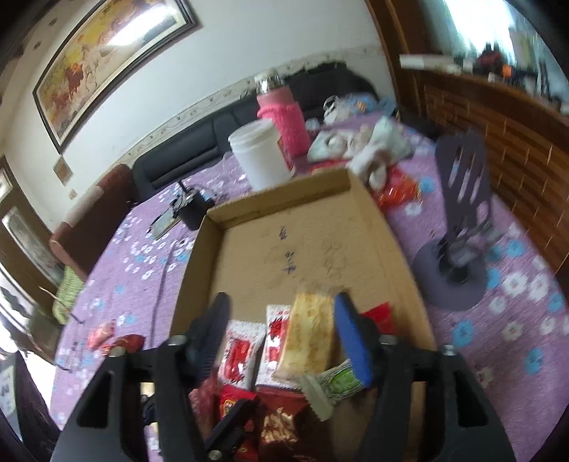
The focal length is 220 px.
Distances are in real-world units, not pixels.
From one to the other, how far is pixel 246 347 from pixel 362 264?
129mm

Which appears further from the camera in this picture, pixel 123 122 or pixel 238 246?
pixel 123 122

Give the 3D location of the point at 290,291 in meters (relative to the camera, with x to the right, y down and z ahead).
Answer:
(0.007, 0.050, 0.205)

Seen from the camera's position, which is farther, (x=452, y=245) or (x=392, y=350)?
(x=452, y=245)

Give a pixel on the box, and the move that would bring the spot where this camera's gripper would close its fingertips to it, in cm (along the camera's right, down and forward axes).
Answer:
[199,256], offset (-10.5, -1.5, 13.0)

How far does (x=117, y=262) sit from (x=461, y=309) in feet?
2.109

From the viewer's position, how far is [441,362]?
0.179 feet

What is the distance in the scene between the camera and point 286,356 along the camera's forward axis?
0.475 ft

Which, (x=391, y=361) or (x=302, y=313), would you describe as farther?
(x=302, y=313)

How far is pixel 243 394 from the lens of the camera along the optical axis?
135 mm

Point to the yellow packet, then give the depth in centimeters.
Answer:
(309,334), 15.2 centimeters

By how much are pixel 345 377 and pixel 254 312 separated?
0.113 m

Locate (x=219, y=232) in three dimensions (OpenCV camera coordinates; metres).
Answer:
(-0.094, -0.010, 0.312)

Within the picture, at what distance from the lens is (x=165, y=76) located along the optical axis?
1.118 metres

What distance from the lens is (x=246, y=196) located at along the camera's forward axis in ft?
0.929

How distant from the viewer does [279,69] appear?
3.874 feet

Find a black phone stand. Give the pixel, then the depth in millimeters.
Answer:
(459,220), 113 millimeters

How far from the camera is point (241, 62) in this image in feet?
3.716

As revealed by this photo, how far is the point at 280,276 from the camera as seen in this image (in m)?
0.222

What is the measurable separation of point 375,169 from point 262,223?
16.9cm
